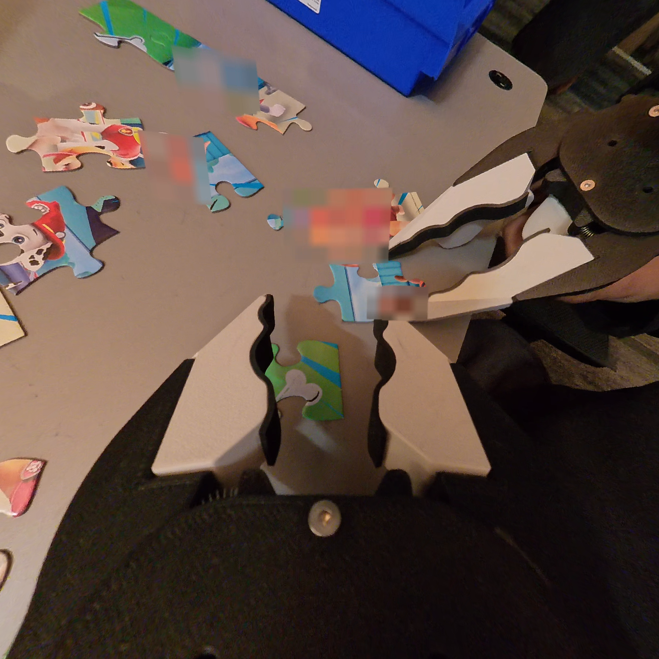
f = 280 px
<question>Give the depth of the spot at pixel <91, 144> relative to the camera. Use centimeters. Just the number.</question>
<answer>17.8</answer>
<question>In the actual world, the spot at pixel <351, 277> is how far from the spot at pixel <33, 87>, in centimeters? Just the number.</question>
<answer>24.3</answer>
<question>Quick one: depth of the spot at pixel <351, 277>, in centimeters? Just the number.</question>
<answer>19.6</answer>
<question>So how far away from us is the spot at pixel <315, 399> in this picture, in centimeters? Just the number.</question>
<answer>16.1</answer>
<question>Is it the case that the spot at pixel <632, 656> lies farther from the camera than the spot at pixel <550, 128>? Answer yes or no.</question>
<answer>no</answer>
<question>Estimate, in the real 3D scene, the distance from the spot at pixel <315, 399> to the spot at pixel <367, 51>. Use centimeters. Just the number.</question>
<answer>33.0</answer>
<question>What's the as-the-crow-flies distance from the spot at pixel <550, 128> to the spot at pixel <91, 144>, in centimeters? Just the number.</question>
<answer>27.8</answer>
